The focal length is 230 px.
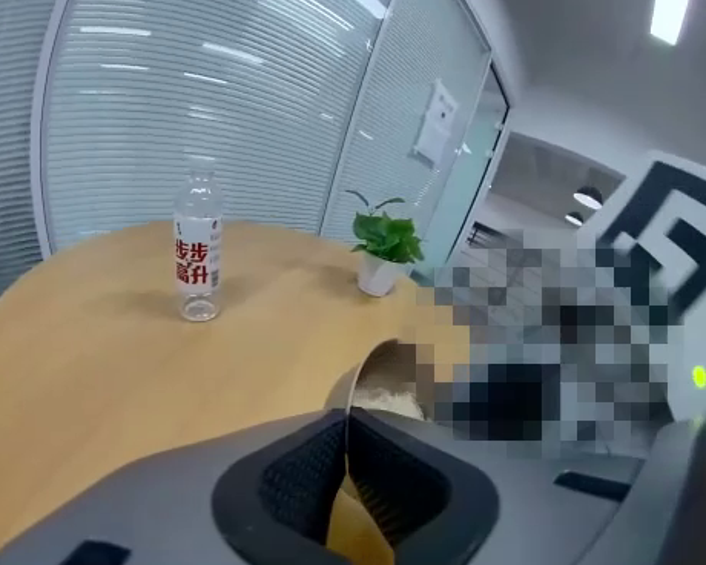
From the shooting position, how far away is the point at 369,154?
3.581 feet

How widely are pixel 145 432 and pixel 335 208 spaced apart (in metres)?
1.101

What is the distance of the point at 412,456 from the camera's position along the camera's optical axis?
0.064m

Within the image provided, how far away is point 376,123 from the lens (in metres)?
1.024

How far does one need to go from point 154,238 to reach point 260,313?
407 mm

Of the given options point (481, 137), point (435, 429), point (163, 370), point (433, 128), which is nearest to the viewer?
point (435, 429)

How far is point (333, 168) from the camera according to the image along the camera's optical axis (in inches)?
39.40

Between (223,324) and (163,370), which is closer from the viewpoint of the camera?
(163,370)

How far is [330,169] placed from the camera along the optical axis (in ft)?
3.266

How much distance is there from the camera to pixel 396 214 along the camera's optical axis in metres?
1.494

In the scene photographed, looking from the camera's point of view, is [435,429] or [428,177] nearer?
[435,429]

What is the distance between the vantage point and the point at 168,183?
581 mm

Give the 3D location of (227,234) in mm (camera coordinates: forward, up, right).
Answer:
(624, 146, -366)

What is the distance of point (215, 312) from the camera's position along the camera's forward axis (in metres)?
0.323

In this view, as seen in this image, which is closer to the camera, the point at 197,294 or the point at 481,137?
the point at 197,294

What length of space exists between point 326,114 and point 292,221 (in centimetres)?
47.8

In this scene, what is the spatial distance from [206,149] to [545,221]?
408.8 centimetres

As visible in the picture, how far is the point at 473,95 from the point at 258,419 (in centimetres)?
221.0

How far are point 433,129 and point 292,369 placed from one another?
5.296 feet

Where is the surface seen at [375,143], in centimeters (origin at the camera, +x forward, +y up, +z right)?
(108.3, 70.6, 11.7)

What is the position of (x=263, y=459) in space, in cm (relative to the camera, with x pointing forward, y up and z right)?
(5.7, -5.5, -2.7)

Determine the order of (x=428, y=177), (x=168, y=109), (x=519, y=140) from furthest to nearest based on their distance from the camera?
1. (x=519, y=140)
2. (x=428, y=177)
3. (x=168, y=109)

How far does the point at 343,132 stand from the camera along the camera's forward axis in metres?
0.937
